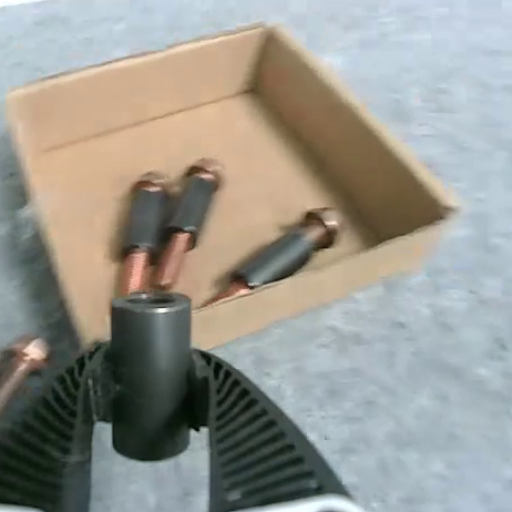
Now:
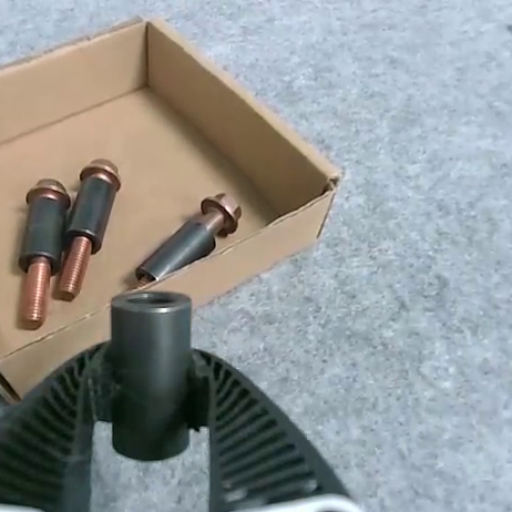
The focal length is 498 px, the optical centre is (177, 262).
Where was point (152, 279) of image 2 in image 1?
[247, 284]
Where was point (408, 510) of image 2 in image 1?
out of view
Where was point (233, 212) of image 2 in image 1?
[332, 227]
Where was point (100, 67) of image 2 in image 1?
[213, 68]
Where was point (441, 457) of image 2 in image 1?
out of view
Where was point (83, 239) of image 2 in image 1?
[181, 236]
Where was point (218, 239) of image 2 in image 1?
[314, 253]
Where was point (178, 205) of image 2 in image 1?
[277, 213]
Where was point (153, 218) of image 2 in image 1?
[250, 223]
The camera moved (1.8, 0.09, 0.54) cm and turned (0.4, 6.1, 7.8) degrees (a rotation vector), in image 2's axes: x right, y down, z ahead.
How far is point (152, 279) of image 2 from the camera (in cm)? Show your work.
Match in image 1: (247, 284)
Lens distortion: small
With the camera's turn undone = (247, 284) rotated by (-0.4, -6.1, -7.8) degrees = (196, 281)
Parallax in x = 196 - 152 = 44 px
Pixels from centre = 196 - 177 = 19 px
Depth = (focal length * move right - pixels from centre * move ahead) / parallax = (498 * 1.8 - 19 * 0.54) / 44 = (896.4 - 10.26) / 44 = 886.14 / 44 = 20.1 cm
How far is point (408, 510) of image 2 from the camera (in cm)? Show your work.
Match in image 1: out of view, so can't triangulate
Estimated depth ~ 16.4 cm
